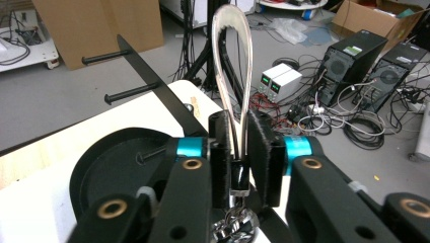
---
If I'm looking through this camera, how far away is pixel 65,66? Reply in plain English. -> That's 1.60 m.
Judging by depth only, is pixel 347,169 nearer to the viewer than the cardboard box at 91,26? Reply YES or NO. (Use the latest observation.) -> YES.
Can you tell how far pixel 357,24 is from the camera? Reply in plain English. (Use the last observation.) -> Close to 1.89 m.
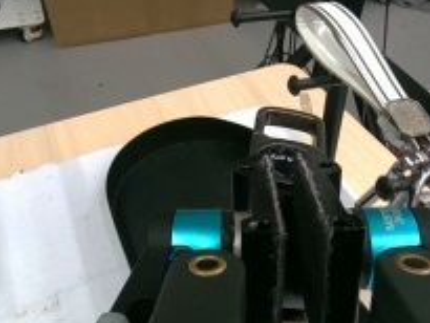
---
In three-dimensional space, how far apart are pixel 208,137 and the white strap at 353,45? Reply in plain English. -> Approximately 0.27 m.
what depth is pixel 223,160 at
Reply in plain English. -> I'd estimate 0.43 m.
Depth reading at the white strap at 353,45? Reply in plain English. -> The white strap at 353,45 sits about 0.19 m away.
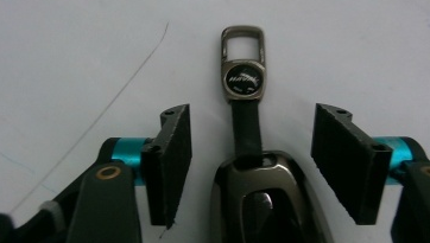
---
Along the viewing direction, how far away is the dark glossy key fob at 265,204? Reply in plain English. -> Maybe 0.09 m.
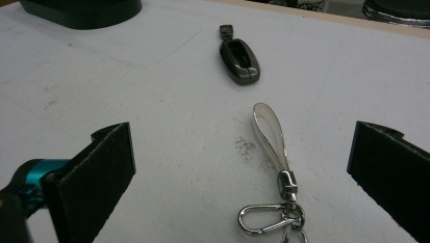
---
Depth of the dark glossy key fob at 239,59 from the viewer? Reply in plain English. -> Looks like 0.27 m.
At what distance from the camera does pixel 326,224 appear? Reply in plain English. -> Maybe 0.15 m.
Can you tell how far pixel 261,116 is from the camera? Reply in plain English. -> About 0.22 m.
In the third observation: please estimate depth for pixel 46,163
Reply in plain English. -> Pixel 46,163 sits about 0.11 m away.
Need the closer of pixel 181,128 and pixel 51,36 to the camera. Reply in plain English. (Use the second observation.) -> I'd say pixel 181,128.
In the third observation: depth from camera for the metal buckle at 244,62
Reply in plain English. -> I'd estimate 0.12 m.
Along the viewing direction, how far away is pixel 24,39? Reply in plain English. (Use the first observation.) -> 1.59 m from the camera.
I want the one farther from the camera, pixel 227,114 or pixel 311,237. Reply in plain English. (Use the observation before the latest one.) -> Pixel 227,114 sits farther back.
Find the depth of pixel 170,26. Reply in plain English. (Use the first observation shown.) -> Depth: 2.11 m.
